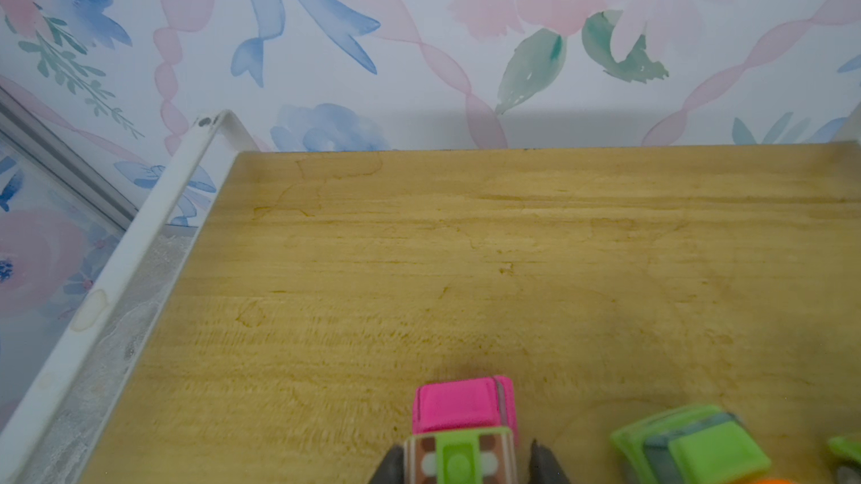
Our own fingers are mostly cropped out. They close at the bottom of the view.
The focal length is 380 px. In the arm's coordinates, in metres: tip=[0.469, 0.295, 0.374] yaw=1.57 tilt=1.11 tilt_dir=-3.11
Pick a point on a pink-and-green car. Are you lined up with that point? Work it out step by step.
Pink-and-green car: at (461, 410)
Spot straight below the gripper: (462, 467)
Offset right in the picture ≈ 0.001 m
Offset up in the picture ≈ 0.008 m
Picture right, in the arm's axes = (cos(yaw), sin(yaw)) = (cos(1.57), sin(1.57)) = (0.001, 1.000)
Picture up, in the arm's axes = (-sin(yaw), cos(yaw)) = (-1.000, 0.001)
Move = offset right * picture right + offset up * picture up = 0.001 * (0.001, 1.000) + 0.008 * (-1.000, 0.001) = (-0.008, 0.001) m
Target = tip + move = (0.469, 0.295) + (-0.008, 0.001) = (0.461, 0.296) m
Distance to move = sqrt((-0.008)^2 + 0.001^2) = 0.008 m
Lined up (within 0.02 m)? 0.008 < 0.02, so yes
